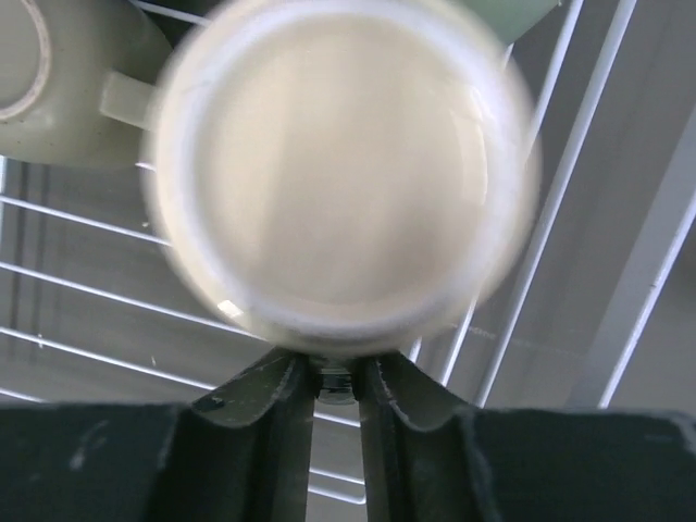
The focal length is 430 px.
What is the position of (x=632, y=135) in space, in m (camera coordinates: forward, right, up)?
(0.179, 0.121, 0.055)

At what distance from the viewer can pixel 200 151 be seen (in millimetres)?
89

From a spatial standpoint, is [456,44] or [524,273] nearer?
[456,44]

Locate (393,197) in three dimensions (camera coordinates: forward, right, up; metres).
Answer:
(0.090, 0.009, 0.014)

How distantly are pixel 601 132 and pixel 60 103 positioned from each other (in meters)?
0.198

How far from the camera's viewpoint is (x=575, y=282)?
19.5 cm

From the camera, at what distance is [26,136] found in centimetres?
12.2

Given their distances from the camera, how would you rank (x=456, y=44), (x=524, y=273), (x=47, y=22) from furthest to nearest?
(x=524, y=273), (x=47, y=22), (x=456, y=44)

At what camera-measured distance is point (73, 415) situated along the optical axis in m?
0.033

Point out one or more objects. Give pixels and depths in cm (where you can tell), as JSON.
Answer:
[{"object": "mint-green cup", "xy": [511, 11]}, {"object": "cream mug", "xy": [337, 174], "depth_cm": 9.0}]

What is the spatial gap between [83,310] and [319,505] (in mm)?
162

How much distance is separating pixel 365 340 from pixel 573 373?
157 mm

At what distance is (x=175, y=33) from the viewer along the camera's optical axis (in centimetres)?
17.5

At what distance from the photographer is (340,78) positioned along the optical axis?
0.087 metres

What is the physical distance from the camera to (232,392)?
81 millimetres

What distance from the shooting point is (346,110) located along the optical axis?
0.288 ft

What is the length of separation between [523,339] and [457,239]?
0.438 feet
